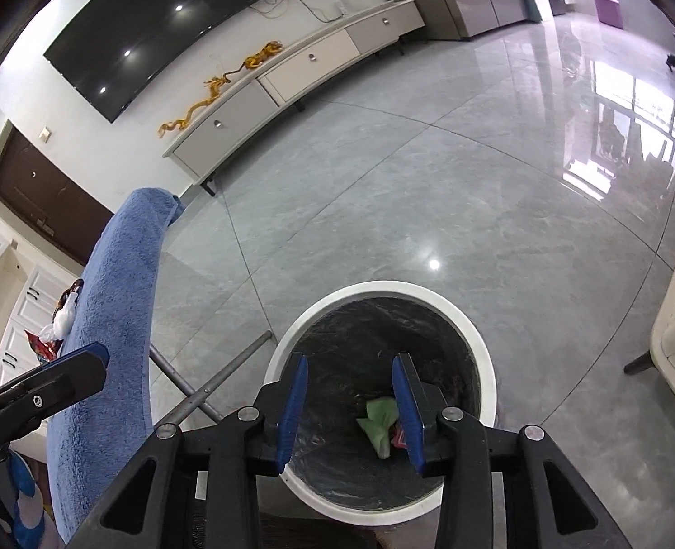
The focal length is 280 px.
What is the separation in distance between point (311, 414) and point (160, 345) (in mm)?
996

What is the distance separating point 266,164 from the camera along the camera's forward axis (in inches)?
50.18

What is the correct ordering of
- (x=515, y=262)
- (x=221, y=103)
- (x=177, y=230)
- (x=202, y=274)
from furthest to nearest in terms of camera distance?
(x=177, y=230) > (x=221, y=103) > (x=202, y=274) > (x=515, y=262)

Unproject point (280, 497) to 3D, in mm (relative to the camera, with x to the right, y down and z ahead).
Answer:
(-128, 468, 443)

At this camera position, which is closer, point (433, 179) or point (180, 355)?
point (433, 179)

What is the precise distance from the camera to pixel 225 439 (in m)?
0.063

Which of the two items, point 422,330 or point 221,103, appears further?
point 221,103

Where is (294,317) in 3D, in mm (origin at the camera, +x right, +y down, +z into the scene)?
(-107, 105, 682)

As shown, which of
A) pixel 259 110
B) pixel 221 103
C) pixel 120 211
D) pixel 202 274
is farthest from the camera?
pixel 259 110

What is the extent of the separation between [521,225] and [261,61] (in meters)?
1.563

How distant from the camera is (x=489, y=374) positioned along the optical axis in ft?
0.615

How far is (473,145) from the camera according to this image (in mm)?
678

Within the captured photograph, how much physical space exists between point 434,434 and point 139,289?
320 millimetres

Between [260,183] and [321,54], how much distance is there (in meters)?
0.862

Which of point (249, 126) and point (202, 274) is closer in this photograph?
point (202, 274)

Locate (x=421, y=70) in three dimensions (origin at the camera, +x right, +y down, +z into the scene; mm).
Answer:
(419, -1069, 1122)

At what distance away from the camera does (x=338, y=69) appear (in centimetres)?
131.5

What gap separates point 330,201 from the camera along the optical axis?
848mm

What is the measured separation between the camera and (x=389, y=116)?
38.38 inches

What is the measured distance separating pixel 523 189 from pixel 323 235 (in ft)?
1.779

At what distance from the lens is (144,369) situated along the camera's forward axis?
211mm

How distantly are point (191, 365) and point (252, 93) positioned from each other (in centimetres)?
132.6

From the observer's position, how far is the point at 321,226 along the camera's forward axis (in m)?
0.803
